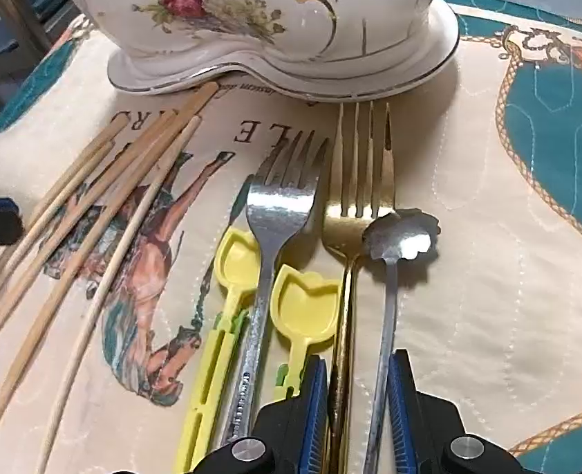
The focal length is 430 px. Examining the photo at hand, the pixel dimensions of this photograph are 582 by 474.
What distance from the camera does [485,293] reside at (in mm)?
131

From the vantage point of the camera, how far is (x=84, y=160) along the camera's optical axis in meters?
0.212

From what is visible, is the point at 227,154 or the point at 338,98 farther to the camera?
the point at 227,154

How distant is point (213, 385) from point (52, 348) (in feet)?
0.276

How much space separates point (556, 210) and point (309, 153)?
100 mm

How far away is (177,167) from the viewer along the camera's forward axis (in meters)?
0.190

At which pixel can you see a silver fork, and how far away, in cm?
[277, 221], 14.9 cm

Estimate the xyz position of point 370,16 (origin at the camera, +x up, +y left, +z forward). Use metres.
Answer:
(0.077, -0.025, 0.132)

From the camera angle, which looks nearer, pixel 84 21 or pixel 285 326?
pixel 285 326

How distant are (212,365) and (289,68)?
11.9 cm

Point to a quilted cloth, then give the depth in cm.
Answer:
(532, 237), 13.5 cm

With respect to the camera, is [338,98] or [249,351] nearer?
[249,351]

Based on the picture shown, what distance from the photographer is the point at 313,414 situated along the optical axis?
8.8cm

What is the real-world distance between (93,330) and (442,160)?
0.516ft

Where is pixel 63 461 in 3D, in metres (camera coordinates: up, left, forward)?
(-0.086, 0.095, 0.135)

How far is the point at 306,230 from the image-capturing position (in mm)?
149

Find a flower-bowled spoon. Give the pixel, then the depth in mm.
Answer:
(397, 250), 140 mm

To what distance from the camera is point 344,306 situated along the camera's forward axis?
0.449 feet

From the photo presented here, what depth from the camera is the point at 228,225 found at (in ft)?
0.554

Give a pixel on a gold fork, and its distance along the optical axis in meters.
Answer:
(356, 221), 0.148 meters

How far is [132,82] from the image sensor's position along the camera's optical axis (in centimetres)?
19.8
